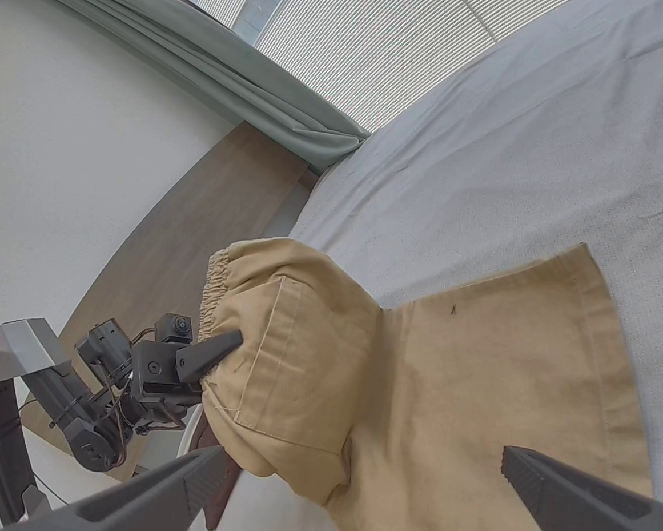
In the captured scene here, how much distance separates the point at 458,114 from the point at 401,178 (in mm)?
206

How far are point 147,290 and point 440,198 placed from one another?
93.3 centimetres

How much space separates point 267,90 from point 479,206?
118.8 cm

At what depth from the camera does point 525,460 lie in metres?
0.068

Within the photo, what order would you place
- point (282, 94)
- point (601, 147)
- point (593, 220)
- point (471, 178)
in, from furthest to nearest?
point (282, 94)
point (471, 178)
point (601, 147)
point (593, 220)

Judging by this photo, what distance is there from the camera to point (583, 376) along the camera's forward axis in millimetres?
139

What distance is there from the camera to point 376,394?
0.282 meters

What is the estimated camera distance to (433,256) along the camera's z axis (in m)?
0.353

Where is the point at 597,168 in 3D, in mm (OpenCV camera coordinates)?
(253, -103, 217)

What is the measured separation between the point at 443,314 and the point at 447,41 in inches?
46.45

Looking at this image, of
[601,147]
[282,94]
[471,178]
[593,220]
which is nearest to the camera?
[593,220]

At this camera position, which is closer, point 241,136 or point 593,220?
point 593,220

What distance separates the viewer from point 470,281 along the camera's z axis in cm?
27.3

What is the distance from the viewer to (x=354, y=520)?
204 millimetres

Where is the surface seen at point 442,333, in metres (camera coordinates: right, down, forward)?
(0.104, 0.063, 0.262)

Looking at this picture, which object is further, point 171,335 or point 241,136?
point 241,136

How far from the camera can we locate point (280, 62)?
3.832 ft

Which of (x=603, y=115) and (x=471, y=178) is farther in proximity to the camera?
(x=471, y=178)

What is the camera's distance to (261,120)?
125.8cm

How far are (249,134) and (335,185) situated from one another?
60.7cm

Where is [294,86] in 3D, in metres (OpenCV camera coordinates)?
(-0.165, -0.762, 1.176)

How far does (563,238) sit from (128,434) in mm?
477

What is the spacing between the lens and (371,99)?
1213 millimetres
